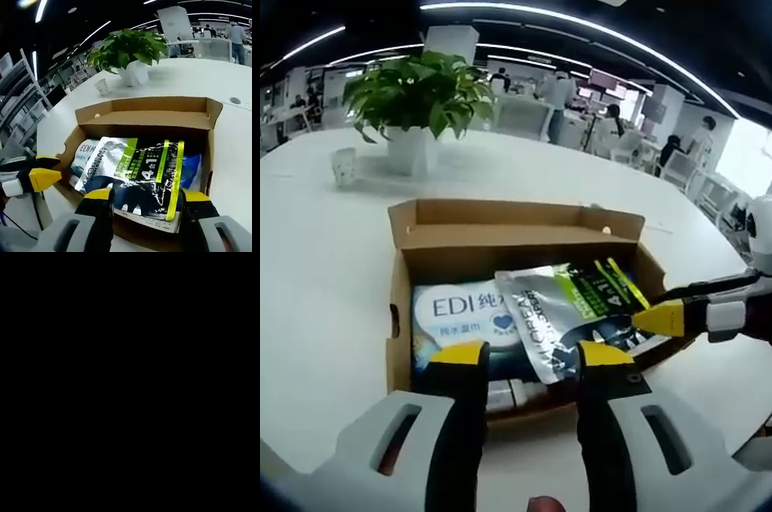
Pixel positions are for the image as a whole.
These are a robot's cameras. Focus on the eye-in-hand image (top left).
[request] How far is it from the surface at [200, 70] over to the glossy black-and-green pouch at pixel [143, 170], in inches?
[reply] 24.0 in
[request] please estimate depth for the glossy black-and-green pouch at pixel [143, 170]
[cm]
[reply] 15.0 cm
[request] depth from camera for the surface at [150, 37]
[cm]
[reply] 39.8 cm
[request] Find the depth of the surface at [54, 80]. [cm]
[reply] 495.0 cm
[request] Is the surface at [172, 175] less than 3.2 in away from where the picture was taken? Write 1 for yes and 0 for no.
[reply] 0
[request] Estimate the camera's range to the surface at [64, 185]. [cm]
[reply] 22.5 cm
